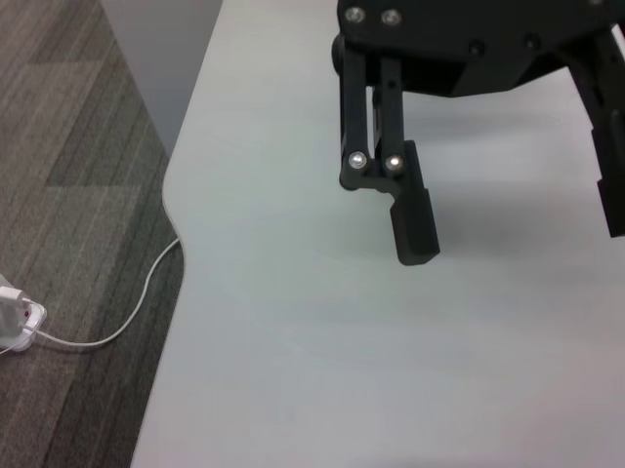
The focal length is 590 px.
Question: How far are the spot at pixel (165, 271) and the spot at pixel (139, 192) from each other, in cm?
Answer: roughly 26.0 cm

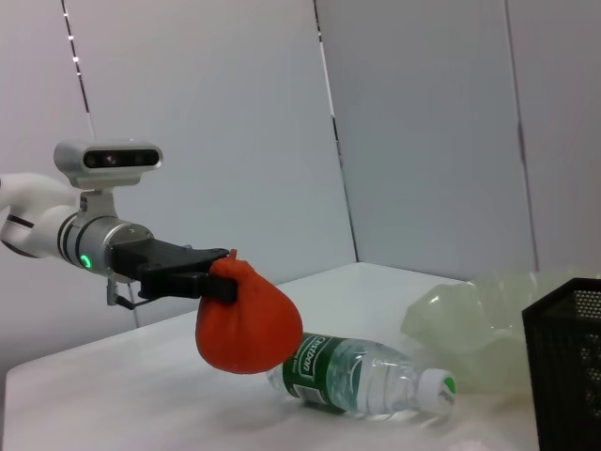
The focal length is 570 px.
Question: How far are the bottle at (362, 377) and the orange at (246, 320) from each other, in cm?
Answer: roughly 10.8 cm

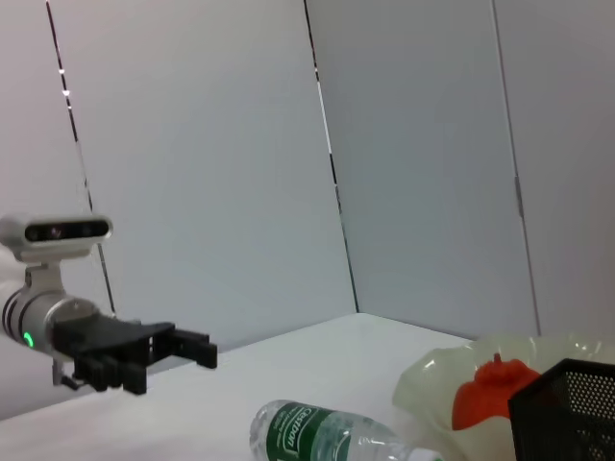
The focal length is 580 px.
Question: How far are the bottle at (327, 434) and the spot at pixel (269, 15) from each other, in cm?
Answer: roughly 73.3 cm

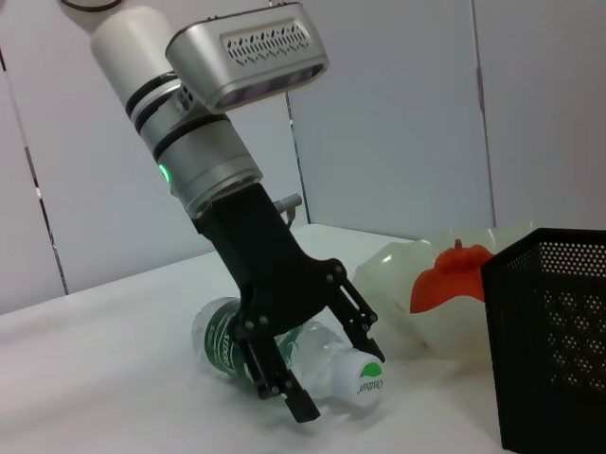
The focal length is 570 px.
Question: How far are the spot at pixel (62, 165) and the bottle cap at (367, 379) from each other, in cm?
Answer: roughly 63.0 cm

